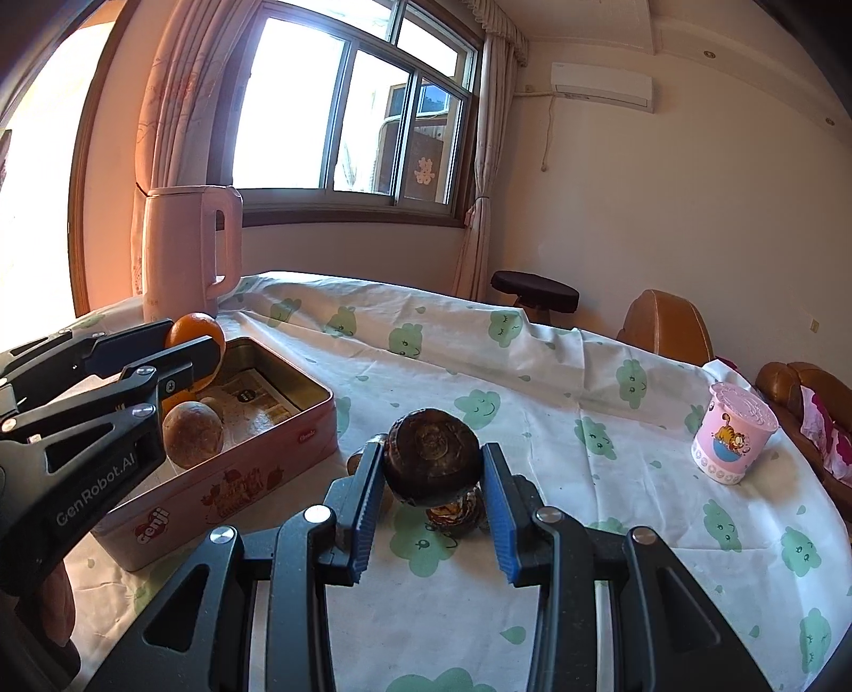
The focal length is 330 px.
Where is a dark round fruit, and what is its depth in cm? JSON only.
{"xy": [433, 457], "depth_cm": 10.9}
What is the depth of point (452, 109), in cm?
179.7
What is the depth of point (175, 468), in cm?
18.0
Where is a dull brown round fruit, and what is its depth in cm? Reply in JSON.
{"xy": [193, 431], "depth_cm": 17.2}
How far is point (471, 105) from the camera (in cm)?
178.7
